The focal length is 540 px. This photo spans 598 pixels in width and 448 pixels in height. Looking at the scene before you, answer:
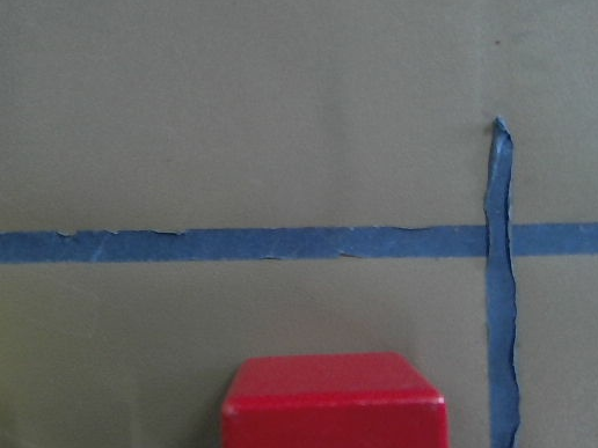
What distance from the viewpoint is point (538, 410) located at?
0.544 ft

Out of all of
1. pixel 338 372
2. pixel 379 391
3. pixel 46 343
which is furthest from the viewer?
pixel 46 343

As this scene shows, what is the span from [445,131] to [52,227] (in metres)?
0.125

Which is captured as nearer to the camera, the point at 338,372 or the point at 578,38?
the point at 338,372

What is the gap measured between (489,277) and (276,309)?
2.62 inches

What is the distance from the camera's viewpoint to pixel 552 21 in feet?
0.561

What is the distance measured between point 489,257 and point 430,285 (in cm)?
2.0

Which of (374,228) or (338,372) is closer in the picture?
(338,372)

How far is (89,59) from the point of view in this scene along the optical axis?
0.551ft

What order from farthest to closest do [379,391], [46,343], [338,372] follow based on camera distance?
[46,343] > [338,372] > [379,391]

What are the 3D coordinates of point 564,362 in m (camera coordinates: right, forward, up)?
(0.082, 0.167, -0.043)

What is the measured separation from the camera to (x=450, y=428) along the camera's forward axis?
165 millimetres

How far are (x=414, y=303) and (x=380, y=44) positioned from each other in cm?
8.2

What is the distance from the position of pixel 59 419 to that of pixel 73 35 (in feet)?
0.390

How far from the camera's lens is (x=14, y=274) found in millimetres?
165

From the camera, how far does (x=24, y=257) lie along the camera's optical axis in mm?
165

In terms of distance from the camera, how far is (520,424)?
0.542 feet

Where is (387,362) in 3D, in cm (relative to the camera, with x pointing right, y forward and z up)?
(2.5, 15.0, -3.9)

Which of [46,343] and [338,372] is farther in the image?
[46,343]

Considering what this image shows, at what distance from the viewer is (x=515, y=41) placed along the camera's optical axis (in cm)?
17.0

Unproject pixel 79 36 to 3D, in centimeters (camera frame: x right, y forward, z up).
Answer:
(-6.9, 16.8, 5.9)

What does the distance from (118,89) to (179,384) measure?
0.093 m

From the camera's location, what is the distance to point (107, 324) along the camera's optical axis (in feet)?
0.541
